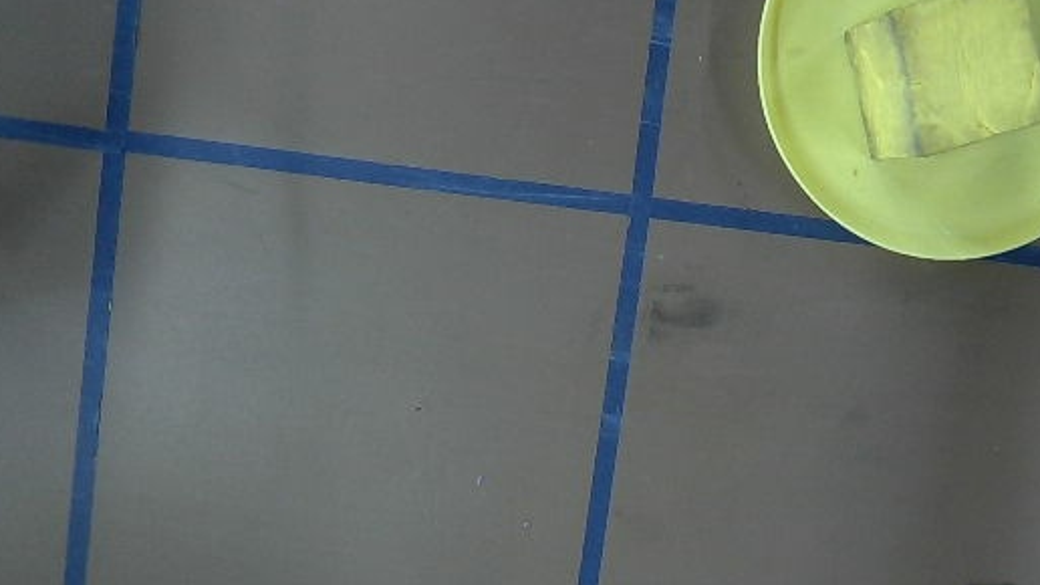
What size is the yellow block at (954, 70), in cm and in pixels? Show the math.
True size: about 7.5 cm
Edges: (859, 97), (1035, 48)
Size in the image = sqrt((1035 - 859)^2 + (97 - 48)^2) = 183 px
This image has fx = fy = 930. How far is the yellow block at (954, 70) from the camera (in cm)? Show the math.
Distance from the camera = focal length * true size / size in the image = 930 * 7.5 / 183 = 38.1 cm
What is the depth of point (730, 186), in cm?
44.3
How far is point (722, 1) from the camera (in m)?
0.434
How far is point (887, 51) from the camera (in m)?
0.390
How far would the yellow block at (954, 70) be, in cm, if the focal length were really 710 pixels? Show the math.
Distance from the camera = focal length * true size / size in the image = 710 * 7.5 / 183 = 29.1 cm
